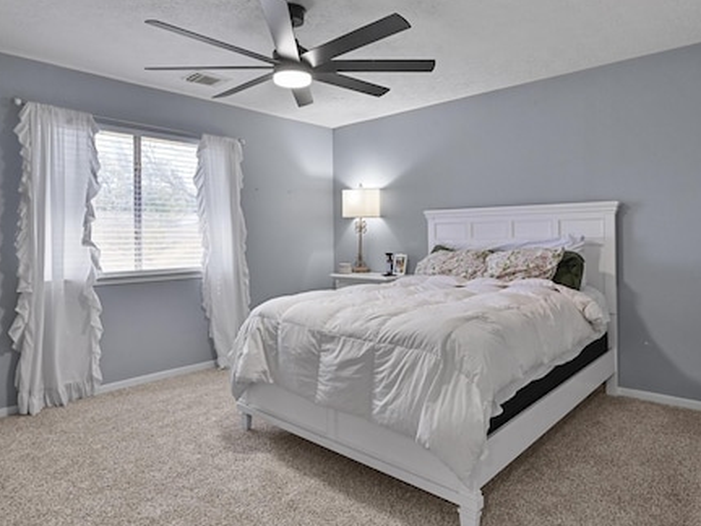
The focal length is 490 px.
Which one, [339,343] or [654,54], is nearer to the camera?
[339,343]

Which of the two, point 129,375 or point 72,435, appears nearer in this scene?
point 72,435

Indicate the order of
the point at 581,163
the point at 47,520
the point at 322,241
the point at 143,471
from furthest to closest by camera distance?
the point at 322,241 → the point at 581,163 → the point at 143,471 → the point at 47,520

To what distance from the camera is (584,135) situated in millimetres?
3622

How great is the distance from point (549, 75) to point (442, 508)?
10.3ft

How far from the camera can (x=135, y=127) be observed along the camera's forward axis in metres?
3.79

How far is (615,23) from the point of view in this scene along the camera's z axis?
9.23ft

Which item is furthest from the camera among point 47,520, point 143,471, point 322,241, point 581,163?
point 322,241

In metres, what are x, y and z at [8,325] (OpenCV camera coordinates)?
(-2.27, 0.41, 3.31)

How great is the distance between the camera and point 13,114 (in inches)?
128

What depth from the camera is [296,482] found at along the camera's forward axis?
2347mm

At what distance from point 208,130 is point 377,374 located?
3032 millimetres

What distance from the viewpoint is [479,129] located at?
4.21 metres

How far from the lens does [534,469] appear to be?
7.94 ft

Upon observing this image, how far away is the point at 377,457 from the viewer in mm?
2263

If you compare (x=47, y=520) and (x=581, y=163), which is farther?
(x=581, y=163)

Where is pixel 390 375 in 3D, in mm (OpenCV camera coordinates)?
(169, 476, 2129)

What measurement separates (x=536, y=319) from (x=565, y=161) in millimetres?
1805

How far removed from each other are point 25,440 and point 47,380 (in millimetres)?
611

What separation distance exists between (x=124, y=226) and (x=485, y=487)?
3.12 metres

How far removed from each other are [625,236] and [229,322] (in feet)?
10.5

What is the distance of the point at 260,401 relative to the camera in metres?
2.86

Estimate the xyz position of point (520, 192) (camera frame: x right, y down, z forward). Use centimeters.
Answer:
(139, -58, 400)
